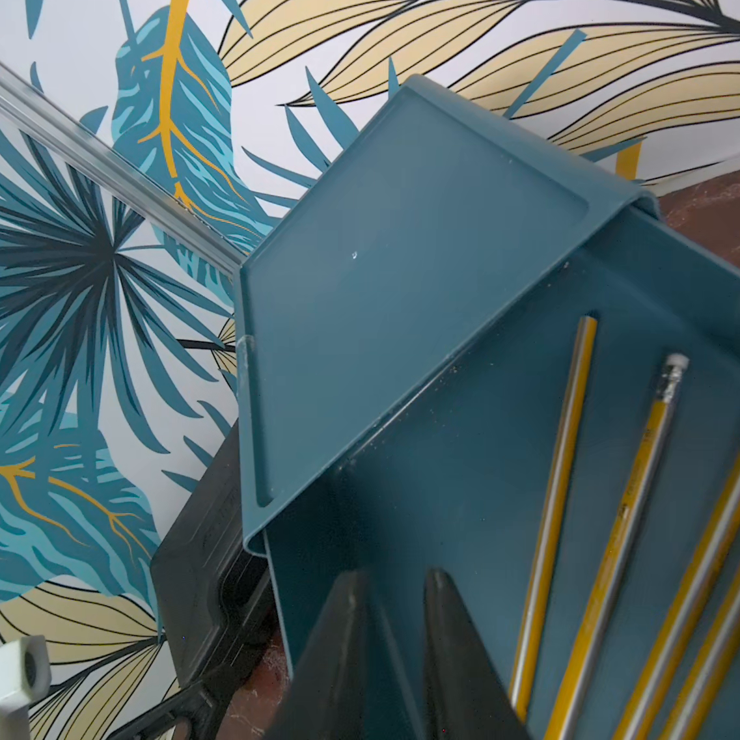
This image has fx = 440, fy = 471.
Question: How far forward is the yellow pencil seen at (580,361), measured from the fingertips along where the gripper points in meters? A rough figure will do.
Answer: ~0.11 m

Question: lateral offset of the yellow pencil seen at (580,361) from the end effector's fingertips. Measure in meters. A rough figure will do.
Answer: 0.08 m right

